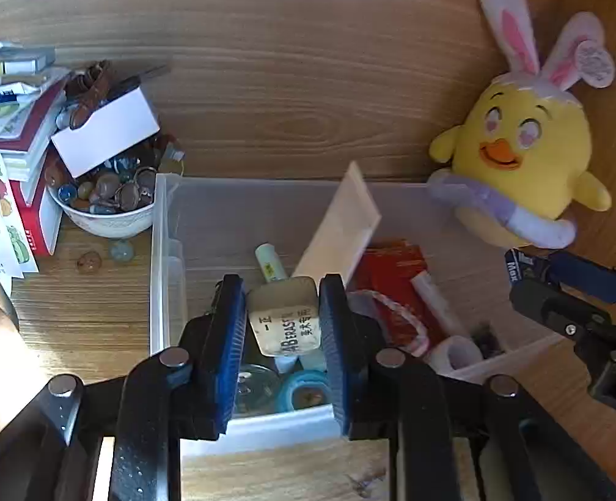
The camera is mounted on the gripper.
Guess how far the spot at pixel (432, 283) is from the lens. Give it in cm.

27.3cm

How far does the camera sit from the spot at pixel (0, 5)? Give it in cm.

16.6cm

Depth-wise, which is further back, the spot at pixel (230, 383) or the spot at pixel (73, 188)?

the spot at pixel (73, 188)

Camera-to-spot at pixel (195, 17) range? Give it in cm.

24.0cm

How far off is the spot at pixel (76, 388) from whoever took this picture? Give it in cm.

6.7cm

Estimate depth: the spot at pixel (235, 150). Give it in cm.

34.0cm

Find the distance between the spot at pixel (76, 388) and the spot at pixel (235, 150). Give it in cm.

30.1cm

